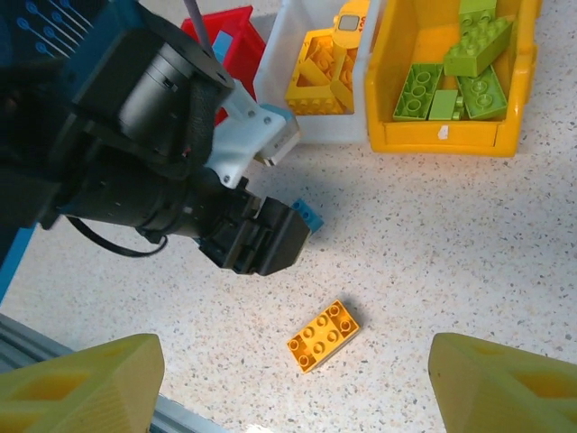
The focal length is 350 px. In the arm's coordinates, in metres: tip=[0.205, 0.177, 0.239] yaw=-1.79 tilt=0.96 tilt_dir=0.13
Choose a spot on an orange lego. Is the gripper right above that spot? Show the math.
Orange lego: at (323, 336)
Spot straight below the gripper: (422, 368)
Offset right in the image ~ -0.076 m
Offset up in the image ~ 0.028 m
Image right, in the arm's axes = (cos(yaw), sin(yaw)) = (cos(-1.79), sin(-1.79)) = (-0.217, -0.976)
Image up, in the arm's axes = (-sin(yaw), cos(yaw)) = (0.976, -0.217)
Move = offset right * image right + offset up * image up = -0.076 * (-0.217, -0.976) + 0.028 * (0.976, -0.217) = (0.044, 0.068) m
Goal = tip + move = (0.205, 0.177) + (0.044, 0.068) = (0.249, 0.245) m
Distance to move = sqrt(0.044**2 + 0.068**2) = 0.081 m
Lined up (within 0.02 m)? 0.081 >= 0.02, so no
